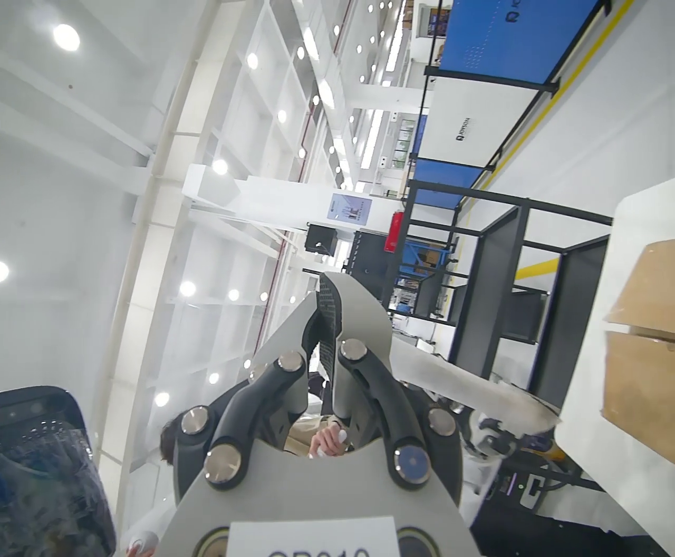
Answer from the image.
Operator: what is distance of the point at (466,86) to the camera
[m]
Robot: Approx. 1.99 m.
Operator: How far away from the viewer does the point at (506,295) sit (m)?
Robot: Approx. 0.74 m.
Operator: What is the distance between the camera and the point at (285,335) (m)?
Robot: Approx. 0.10 m.
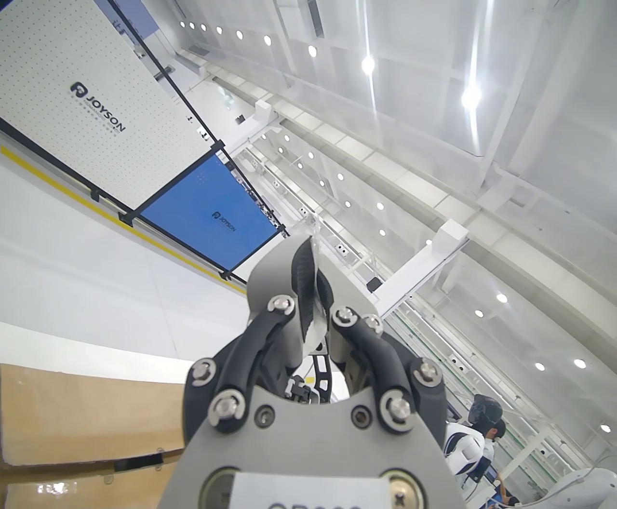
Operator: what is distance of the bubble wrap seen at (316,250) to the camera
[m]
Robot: Approx. 0.12 m.
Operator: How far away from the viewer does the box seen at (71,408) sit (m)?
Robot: Approx. 0.21 m.
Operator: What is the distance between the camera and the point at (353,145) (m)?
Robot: Approx. 6.09 m.
